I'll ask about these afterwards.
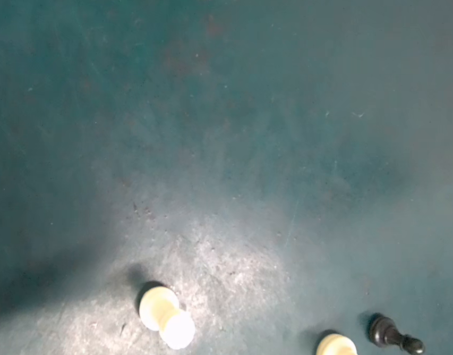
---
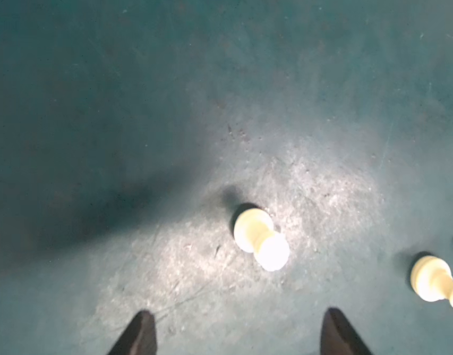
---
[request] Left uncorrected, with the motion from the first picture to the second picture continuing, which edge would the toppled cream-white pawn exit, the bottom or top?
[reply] top
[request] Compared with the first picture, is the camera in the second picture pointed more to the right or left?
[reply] left
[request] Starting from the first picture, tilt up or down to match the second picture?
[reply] down
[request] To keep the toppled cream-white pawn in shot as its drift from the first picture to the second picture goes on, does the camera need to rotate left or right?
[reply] right
